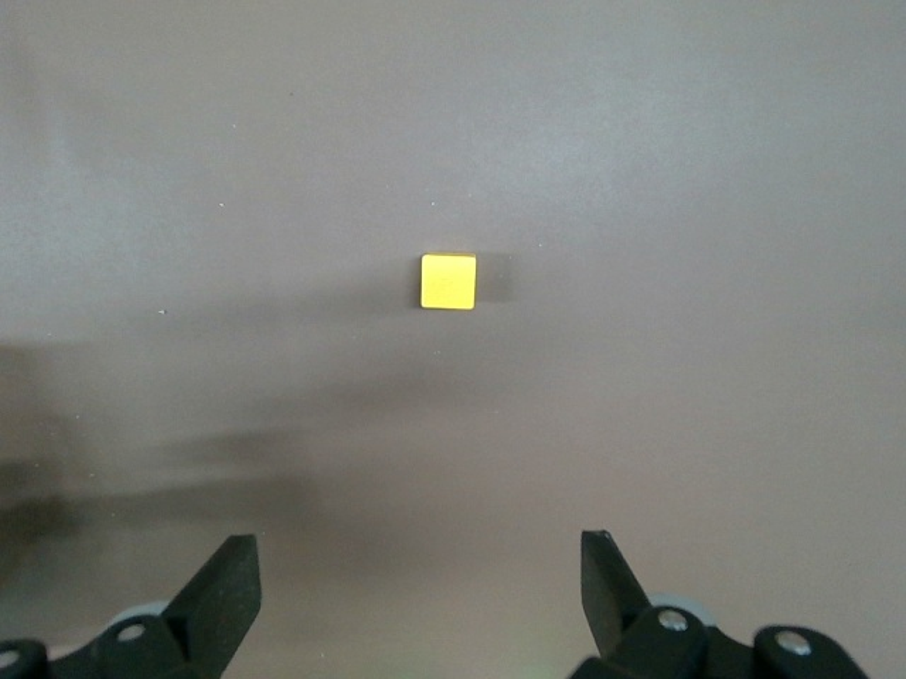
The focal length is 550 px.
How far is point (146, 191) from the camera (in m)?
0.549
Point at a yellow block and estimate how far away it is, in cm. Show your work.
Position in the image: (448, 272)
Opposite edges: (448, 253), (448, 309)
Size in the image = 309 - 253 = 56 px
Actual size ≈ 5.2 cm
Depth = focal length * actual size / size in the image = 550 * 5.2 / 56 = 51.1 cm
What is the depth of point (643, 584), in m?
0.636
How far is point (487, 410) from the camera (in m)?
0.593
